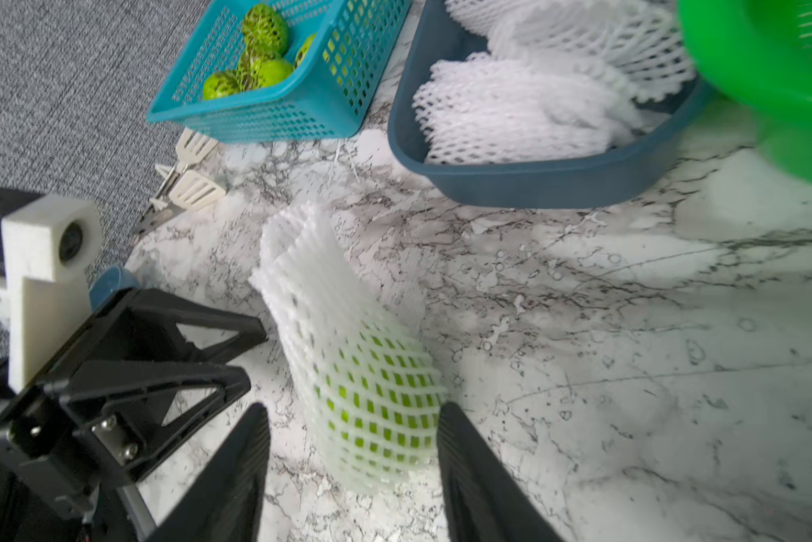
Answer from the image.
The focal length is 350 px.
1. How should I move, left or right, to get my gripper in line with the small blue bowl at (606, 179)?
Right.
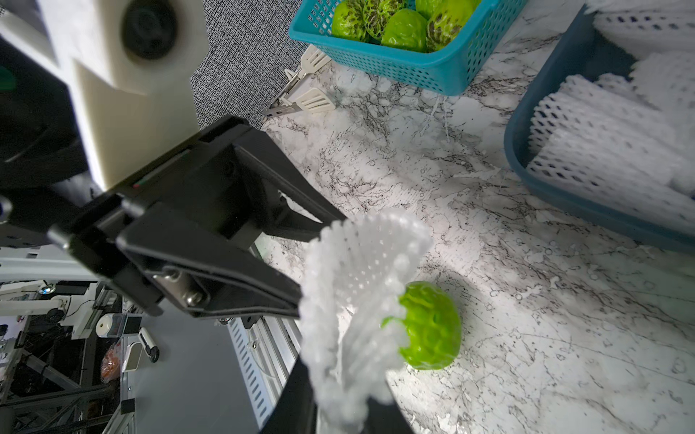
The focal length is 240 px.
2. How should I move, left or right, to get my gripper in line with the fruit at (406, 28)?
Right.
